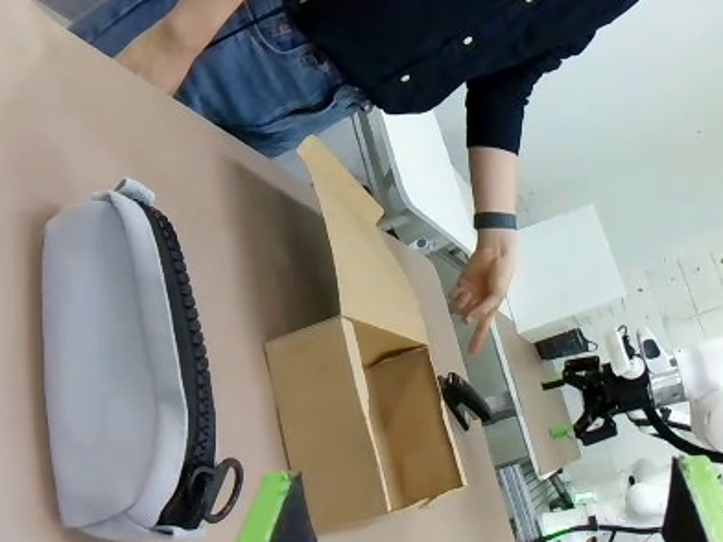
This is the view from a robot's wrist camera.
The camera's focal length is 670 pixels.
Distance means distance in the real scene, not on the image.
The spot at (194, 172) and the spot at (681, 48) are 2.54 metres apart.
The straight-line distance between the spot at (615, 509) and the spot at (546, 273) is 0.87 metres.
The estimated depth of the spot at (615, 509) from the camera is 1.94 metres.
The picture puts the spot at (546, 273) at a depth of 2.34 metres.
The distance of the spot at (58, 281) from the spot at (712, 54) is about 2.91 metres.
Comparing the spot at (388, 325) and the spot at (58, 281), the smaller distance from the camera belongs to the spot at (58, 281).
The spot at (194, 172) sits 0.62 metres from the camera.
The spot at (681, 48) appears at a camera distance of 2.49 metres.
